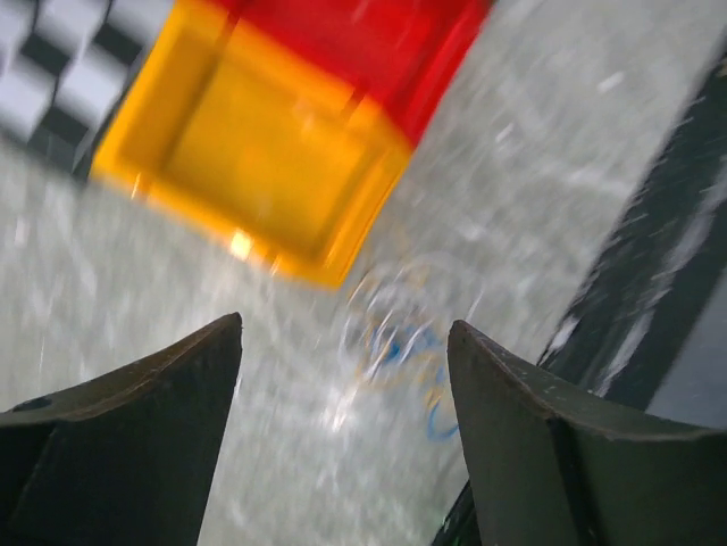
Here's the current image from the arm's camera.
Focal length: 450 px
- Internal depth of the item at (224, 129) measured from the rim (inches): 3.0 inches
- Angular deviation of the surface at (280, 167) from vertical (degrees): 89 degrees
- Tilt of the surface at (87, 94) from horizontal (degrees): 1 degree
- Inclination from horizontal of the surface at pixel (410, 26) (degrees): 3 degrees
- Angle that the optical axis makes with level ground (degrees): 81 degrees
